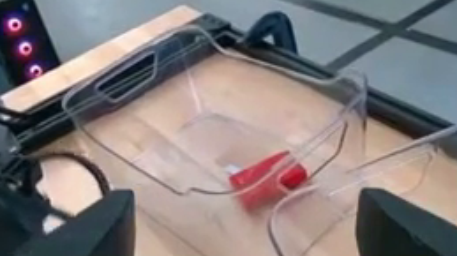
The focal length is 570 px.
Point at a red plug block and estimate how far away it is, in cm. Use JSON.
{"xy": [269, 182], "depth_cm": 51.7}
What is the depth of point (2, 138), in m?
0.688
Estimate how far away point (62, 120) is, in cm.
70.4
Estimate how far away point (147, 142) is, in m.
0.645
